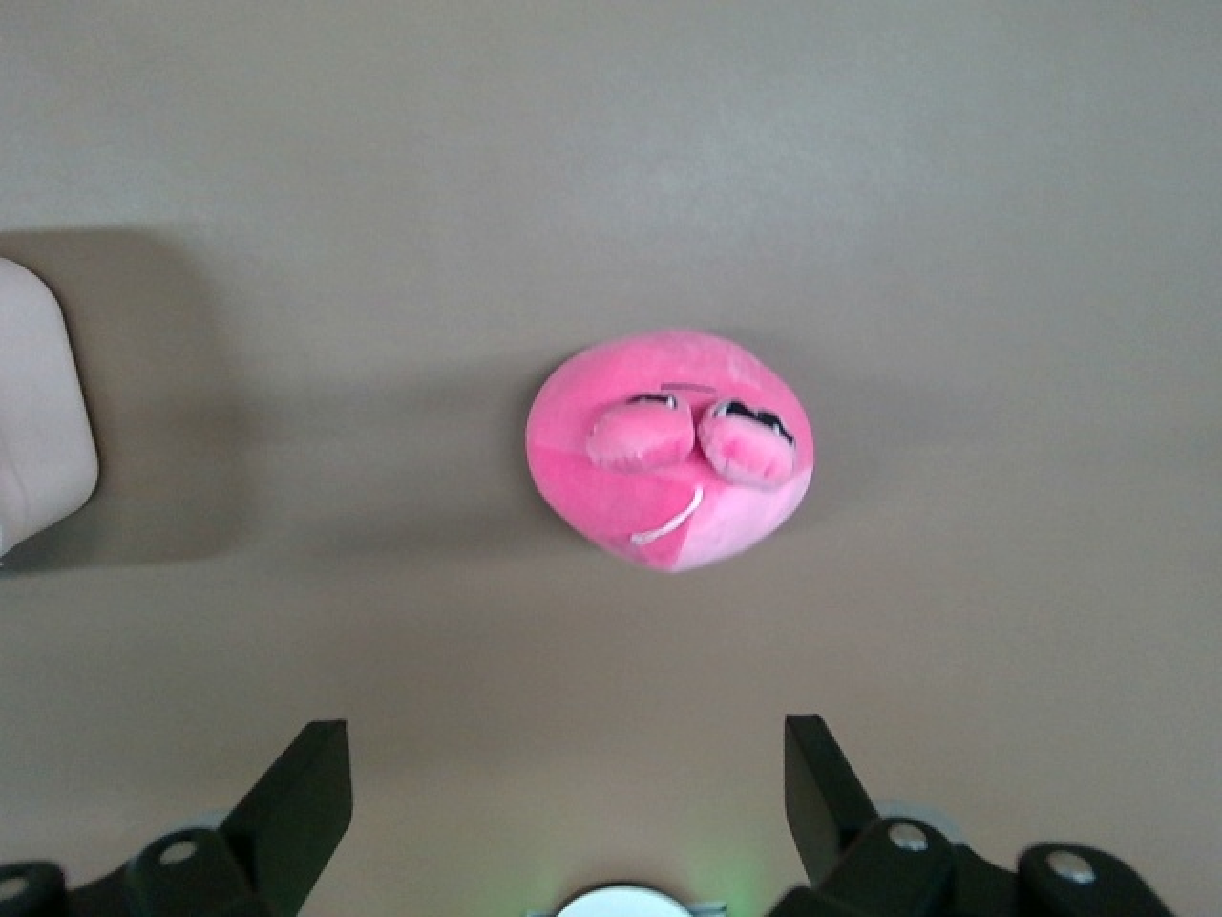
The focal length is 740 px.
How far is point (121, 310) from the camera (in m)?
0.540
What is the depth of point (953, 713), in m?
0.613
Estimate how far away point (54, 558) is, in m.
0.593
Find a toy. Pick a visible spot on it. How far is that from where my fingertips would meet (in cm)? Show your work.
Where the fingertips would meet: at (567, 730), depth ≈ 16.4 cm
Toy: at (669, 444), depth ≈ 36.7 cm
Ahead = object depth - fingertip depth = 36.7 - 16.4 = 20.3 cm
Right of the fingertips ≈ 3.7 cm
Down from the fingertips ≈ -6.8 cm
Total distance = √(ahead² + right² + down²) = √(20.3² + 3.7² + (-6.8)²) = 21.7 cm
